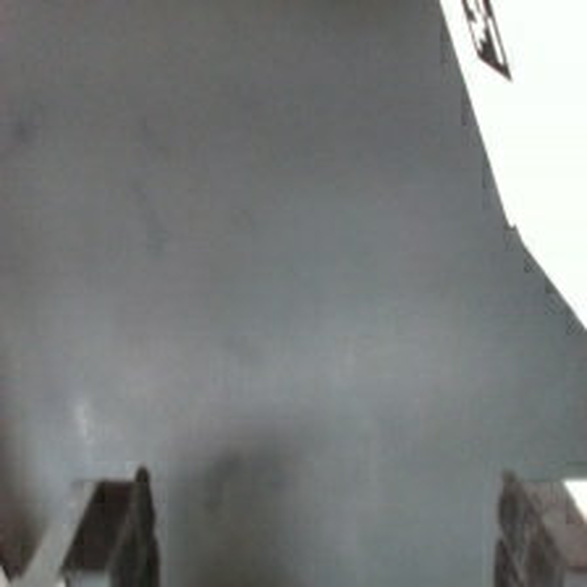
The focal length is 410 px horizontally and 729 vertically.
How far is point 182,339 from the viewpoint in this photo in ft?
0.504

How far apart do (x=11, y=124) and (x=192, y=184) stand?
57 millimetres

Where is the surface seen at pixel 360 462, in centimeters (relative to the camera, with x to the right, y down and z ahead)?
(2.6, 4.0, 17.1)

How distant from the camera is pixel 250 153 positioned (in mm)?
137

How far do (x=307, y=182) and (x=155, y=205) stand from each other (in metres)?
0.052

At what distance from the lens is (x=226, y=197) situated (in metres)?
0.141

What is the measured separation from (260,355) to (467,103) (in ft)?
0.286

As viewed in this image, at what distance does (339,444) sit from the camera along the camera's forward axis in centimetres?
16.8

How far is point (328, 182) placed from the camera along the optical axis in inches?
5.53

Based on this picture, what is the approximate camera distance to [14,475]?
167mm

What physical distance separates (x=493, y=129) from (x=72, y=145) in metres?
0.135

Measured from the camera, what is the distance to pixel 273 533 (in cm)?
17.9

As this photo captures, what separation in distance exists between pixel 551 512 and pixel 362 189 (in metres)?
0.082

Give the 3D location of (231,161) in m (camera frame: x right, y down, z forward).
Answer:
(-0.022, -0.024, 0.137)

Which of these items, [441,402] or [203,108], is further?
[441,402]

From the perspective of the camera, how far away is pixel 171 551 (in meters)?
0.180

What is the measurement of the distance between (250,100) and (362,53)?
0.037 metres

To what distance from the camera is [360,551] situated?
184 millimetres

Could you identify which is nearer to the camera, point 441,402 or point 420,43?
point 420,43

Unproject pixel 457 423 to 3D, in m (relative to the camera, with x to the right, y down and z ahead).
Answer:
(0.065, 0.031, 0.168)
